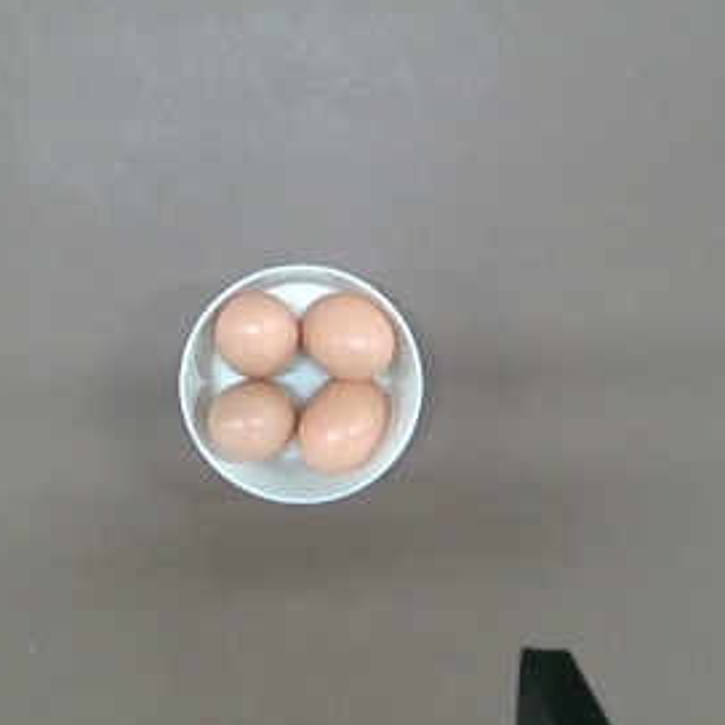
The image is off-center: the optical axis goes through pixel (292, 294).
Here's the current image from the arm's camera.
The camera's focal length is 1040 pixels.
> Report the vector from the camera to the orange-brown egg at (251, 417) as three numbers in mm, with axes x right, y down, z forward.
(-20, 60, 510)
